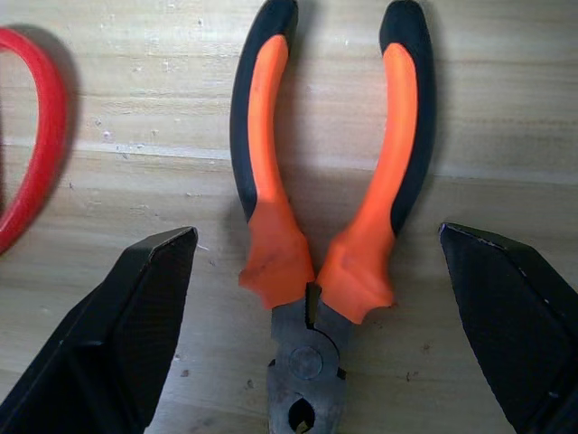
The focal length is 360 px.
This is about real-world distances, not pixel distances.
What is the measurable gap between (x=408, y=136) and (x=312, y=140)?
1.11 inches

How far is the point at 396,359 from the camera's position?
0.101 metres

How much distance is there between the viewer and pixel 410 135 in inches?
3.78

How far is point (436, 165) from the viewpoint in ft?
0.338

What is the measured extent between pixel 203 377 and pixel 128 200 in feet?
0.210

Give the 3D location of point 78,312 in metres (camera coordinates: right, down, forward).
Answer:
(-0.036, 0.017, 0.062)

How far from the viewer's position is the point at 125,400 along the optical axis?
0.206 ft

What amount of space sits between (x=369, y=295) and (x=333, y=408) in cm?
3.3

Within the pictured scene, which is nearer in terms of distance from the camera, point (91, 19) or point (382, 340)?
point (382, 340)

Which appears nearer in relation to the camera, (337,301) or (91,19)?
(337,301)

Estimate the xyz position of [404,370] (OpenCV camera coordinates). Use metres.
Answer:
(0.034, 0.043, 0.100)

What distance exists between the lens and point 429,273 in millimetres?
101

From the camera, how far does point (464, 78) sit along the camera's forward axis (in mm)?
103

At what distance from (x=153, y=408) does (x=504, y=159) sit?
0.109 meters

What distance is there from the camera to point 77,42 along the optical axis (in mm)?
128

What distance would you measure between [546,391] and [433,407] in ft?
0.147

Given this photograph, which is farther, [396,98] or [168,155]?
[168,155]

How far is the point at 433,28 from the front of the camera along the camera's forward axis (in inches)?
4.12

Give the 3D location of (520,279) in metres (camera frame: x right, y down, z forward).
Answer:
(0.046, 0.012, 0.068)

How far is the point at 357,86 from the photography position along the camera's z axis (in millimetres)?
108

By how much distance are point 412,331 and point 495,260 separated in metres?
0.035
